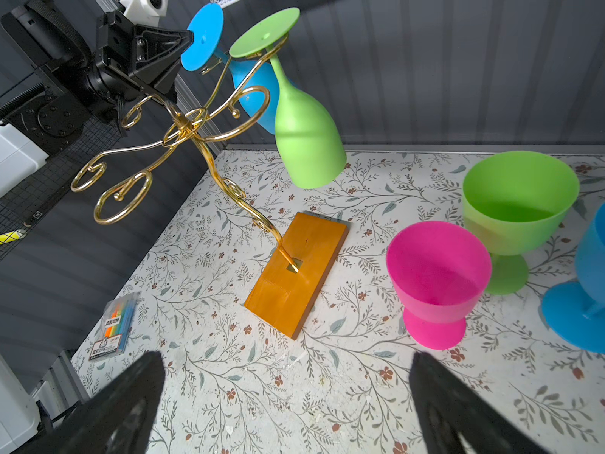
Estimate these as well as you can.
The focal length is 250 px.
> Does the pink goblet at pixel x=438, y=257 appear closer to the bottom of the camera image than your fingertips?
no
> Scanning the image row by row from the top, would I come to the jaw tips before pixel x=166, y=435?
yes
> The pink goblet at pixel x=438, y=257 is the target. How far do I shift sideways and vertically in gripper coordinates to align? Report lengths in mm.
right by 171 millimeters / down by 74 millimeters
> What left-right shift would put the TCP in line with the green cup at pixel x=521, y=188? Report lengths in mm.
right by 257 millimeters
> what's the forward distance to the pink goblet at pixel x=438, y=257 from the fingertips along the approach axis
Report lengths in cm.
around 17 centimeters
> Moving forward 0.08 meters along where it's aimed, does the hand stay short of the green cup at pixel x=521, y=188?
yes
